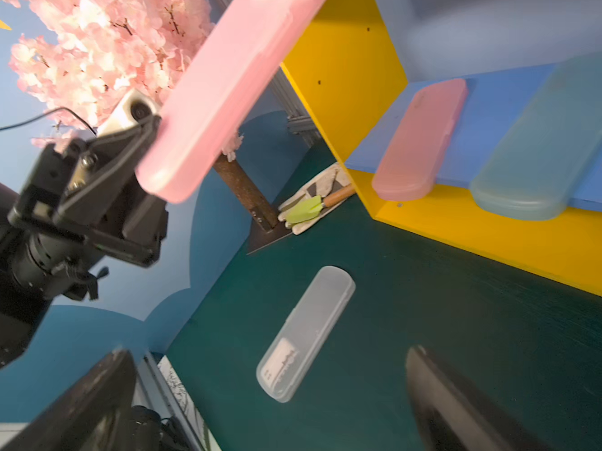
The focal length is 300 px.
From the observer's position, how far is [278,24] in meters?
0.151

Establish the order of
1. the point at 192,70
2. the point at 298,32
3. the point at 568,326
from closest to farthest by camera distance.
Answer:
the point at 298,32 → the point at 192,70 → the point at 568,326

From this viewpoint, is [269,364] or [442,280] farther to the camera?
[269,364]

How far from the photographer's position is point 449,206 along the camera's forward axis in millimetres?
540

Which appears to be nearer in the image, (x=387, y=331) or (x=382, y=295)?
(x=387, y=331)

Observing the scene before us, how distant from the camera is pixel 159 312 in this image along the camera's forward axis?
0.728 metres

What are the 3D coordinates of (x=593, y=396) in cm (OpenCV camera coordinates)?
(26.9, 14.7, 33.6)

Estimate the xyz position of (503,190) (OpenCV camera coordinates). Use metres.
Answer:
(0.195, -0.034, 0.323)

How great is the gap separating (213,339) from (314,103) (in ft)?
1.608

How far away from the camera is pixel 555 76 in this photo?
14.93 inches

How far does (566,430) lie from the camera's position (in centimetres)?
33.1

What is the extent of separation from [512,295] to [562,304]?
0.148 feet

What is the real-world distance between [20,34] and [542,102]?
846mm

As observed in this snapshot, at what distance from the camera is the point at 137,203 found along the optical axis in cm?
20.9

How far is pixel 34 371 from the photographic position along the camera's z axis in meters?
0.579

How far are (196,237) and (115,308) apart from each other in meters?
0.235

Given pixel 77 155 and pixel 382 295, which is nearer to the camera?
pixel 77 155

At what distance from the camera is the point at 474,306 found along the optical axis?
435 millimetres

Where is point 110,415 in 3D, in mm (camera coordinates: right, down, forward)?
(-53, 48, 82)

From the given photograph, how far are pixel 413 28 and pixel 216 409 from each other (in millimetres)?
737

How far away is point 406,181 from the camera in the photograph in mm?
399

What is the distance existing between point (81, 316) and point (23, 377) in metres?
0.138

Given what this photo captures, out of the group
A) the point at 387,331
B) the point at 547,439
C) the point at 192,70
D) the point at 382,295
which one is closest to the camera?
the point at 192,70
